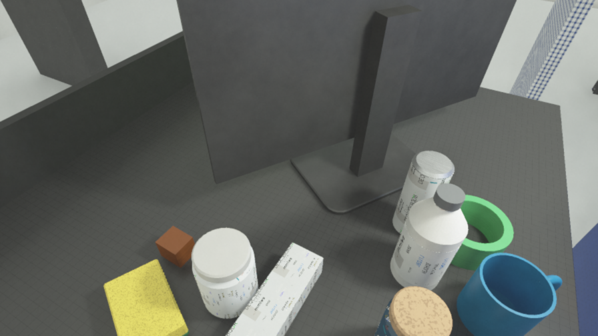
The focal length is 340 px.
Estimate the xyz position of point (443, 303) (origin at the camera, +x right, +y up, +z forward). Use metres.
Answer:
(0.142, -0.133, 0.337)

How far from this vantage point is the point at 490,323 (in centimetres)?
38.6

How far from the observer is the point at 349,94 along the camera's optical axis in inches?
19.66

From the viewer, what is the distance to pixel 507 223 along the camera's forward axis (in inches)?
18.91

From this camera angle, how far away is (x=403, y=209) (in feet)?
1.606

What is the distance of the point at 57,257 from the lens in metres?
0.481

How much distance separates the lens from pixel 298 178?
23.87 inches

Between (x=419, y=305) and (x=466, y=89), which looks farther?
(x=466, y=89)

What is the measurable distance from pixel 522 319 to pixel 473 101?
57.6 centimetres

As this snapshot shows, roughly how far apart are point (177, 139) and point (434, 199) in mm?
500

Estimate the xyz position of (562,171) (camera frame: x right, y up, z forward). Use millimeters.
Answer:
(486, -7, 633)

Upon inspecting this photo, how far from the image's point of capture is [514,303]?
0.437m

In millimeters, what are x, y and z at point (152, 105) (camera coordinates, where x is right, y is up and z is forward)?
(-323, 137, 756)

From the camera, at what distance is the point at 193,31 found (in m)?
0.340

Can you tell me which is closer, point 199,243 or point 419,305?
point 419,305

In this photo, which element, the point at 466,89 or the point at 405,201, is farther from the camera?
the point at 466,89

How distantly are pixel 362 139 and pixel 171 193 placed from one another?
32.8 centimetres

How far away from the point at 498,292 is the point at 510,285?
0.083 feet

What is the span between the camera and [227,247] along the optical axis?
0.382 metres

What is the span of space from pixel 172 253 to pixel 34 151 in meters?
0.320

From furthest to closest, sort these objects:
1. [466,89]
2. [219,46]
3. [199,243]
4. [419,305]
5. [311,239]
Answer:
[466,89] > [311,239] > [199,243] > [219,46] > [419,305]

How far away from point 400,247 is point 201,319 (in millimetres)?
264

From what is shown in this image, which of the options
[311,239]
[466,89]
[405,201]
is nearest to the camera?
[405,201]
